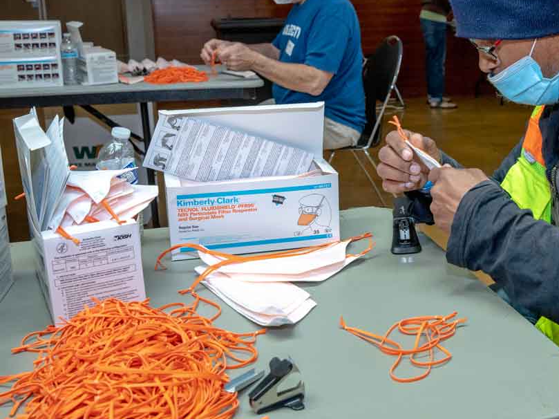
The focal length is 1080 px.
Operator: Tell me whether the pile of orange cord at (419, 331) is closer to the camera than the niosh document at (219, 151).
Robot: Yep
Operator: Give me the depth of the blue surgical mask on man at (533, 80).
Robot: Approx. 157cm
Operator: What's the depth of pixel (356, 294) in this frame?
Robot: Approx. 152cm
Operator: I'd like to know how much farther the kimberly-clark box at (258, 196) is than pixel (463, 339) from where the camera is.
Robot: Approx. 22cm
Operator: Give the depth of pixel (481, 307) relative to the camera.
Robot: Approx. 148cm
Operator: how far away is pixel (443, 290) from the camera in this shot
Robot: Approx. 153cm
